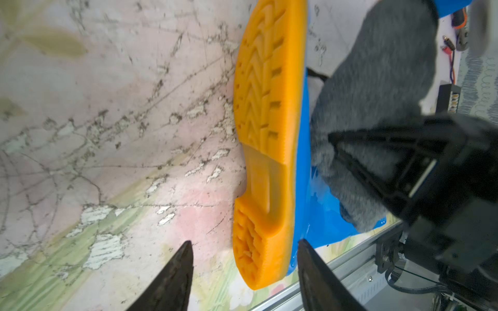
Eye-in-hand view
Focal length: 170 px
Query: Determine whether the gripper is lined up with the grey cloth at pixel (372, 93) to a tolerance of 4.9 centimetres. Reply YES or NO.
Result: NO.
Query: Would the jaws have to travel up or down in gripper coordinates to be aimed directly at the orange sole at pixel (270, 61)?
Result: You'd move up.
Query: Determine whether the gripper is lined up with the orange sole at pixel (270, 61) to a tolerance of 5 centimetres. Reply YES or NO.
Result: NO.
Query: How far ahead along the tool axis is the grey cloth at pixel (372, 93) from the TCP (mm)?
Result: 64 millimetres more.
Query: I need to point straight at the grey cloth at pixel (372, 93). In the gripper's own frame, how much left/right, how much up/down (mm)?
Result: It's 89 millimetres right and 67 millimetres up in the gripper's frame.
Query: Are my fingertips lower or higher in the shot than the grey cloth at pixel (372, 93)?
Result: The fingertips are lower in the shot.
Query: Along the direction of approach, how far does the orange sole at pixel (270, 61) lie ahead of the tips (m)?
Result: Estimated 0.062 metres.
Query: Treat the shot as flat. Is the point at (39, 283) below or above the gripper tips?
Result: In the shot, the point at (39, 283) is below the gripper tips.
